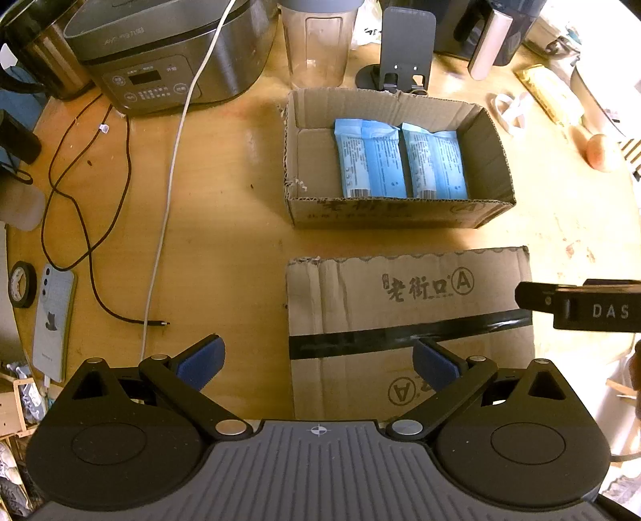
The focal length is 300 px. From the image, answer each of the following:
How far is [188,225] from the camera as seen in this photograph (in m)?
0.31

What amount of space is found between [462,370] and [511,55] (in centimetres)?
56.9

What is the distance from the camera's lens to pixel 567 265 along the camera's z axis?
1.055 feet

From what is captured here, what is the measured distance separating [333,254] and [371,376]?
14.2 centimetres

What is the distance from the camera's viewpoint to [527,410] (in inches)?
2.07

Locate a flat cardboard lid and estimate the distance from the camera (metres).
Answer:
(409, 317), 0.218 metres

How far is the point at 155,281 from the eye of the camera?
300mm

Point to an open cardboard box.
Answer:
(397, 217)

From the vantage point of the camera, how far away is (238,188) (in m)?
0.32

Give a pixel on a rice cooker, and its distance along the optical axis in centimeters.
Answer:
(168, 52), 20.3 centimeters

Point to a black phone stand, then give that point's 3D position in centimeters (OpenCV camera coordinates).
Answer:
(405,52), at (10.2, -25.2, 26.6)

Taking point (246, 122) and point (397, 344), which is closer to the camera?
point (397, 344)

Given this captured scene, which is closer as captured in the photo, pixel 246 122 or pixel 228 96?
pixel 228 96

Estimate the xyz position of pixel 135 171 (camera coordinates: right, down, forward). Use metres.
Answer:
(-0.240, -0.130, 0.322)

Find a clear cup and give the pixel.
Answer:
(317, 40)

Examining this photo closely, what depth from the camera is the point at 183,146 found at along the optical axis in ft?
1.08

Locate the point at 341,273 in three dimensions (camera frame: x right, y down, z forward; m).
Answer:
(0.018, 0.003, 0.222)

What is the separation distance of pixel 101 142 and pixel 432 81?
1.674ft

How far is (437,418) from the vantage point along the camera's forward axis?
5.9 cm

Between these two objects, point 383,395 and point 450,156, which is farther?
point 450,156

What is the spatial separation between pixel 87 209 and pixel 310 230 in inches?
12.31

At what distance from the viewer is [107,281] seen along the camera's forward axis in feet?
0.98
